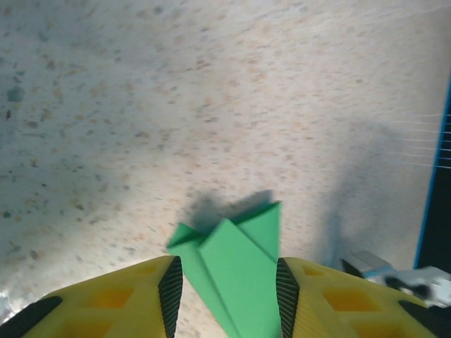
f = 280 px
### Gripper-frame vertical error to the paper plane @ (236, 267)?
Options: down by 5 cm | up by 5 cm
down by 5 cm

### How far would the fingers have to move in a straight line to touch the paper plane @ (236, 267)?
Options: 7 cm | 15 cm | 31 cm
7 cm

